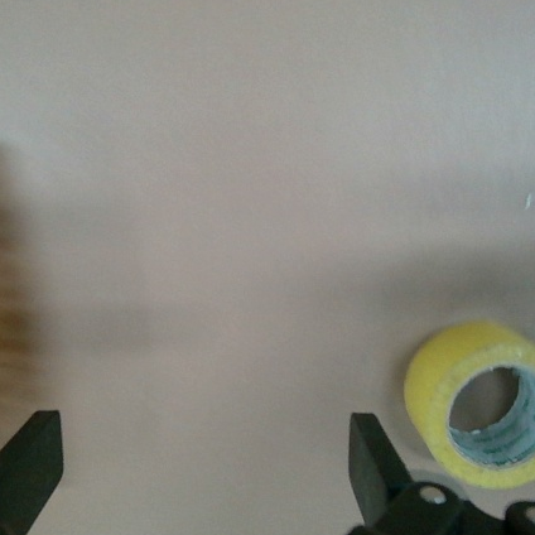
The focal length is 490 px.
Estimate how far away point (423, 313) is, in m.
0.370
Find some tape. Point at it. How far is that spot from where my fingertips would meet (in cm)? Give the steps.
Where the fingertips would meet: pixel (205, 441), depth ≈ 16.4 cm
Tape: pixel (511, 452), depth ≈ 34.5 cm
Forward = object depth − fingertip depth = 34.5 − 16.4 = 18.1 cm
Right of the fingertips ≈ 20.7 cm
Down from the fingertips ≈ 7.7 cm
Straight-line distance = √(forward² + right² + down²) = √(18.1² + 20.7² + 7.7²) = 28.6 cm
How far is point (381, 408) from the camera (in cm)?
38.6
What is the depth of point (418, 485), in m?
0.109
